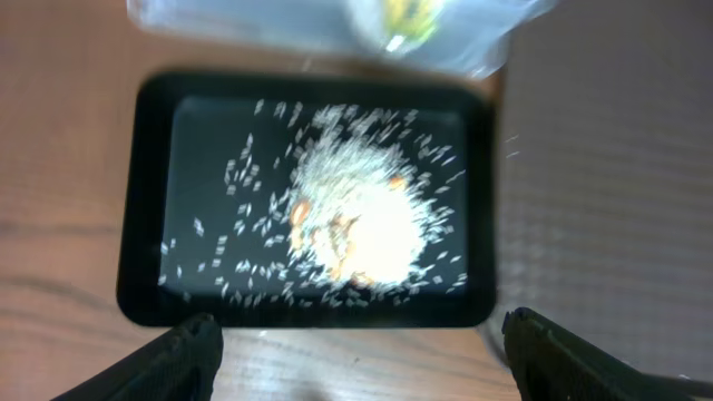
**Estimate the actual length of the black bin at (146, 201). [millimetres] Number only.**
277

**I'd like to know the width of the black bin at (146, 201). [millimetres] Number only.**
191

